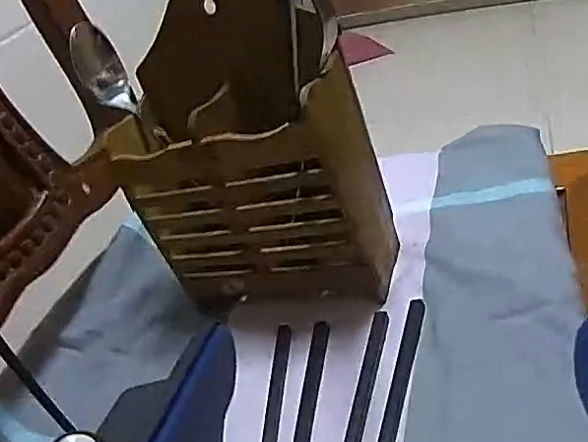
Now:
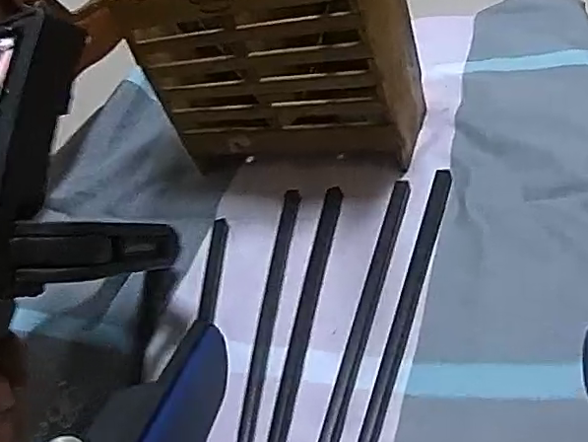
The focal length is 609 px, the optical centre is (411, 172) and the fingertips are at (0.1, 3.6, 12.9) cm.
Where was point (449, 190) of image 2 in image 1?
[423, 317]
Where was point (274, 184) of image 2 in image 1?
[266, 320]
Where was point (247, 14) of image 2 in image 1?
[233, 173]
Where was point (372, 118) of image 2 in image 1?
[349, 259]
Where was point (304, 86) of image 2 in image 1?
[287, 233]
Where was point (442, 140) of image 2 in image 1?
[414, 273]
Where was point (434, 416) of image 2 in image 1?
out of view
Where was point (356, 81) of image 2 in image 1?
[332, 228]
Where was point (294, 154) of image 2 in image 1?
[282, 293]
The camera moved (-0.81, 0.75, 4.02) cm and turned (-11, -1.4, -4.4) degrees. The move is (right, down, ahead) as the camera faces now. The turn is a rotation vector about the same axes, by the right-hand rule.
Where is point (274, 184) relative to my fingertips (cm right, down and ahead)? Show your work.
Same point in image 1: (266, 320)
Lens distortion: small
Without the rotation = (266, 320) rotated by (11, 1.4, 4.4) degrees = (279, 189)
Shift in x = 279 - 274 = 5 px, too small to triangulate
Depth by eye: about 33.5 cm
Right of the camera: about -7.7 cm
Down from the camera: about 0.6 cm
Offset = (right, down, depth) - fingertips = (-7.7, 0.6, 33.5) - (0.1, 3.6, 12.9) = (-7.8, -3.0, 20.6) cm
Would closing now pinch that exact spot? no
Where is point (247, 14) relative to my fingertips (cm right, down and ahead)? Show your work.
Same point in image 1: (233, 173)
Lens distortion: too large to triangulate
Depth by eye: about 27.4 cm
Right of the camera: about -7.7 cm
Down from the camera: about -7.5 cm
Offset = (right, down, depth) - fingertips = (-7.7, -7.5, 27.4) - (0.1, 3.6, 12.9) = (-7.8, -11.1, 14.5) cm
Would closing now pinch that exact spot? no
